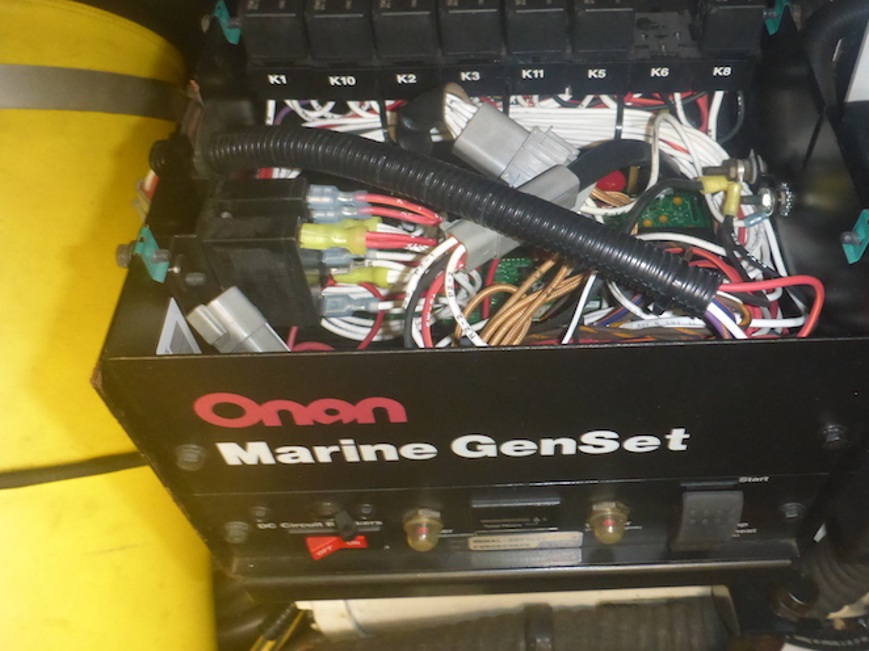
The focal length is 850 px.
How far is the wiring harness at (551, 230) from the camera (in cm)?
39.1
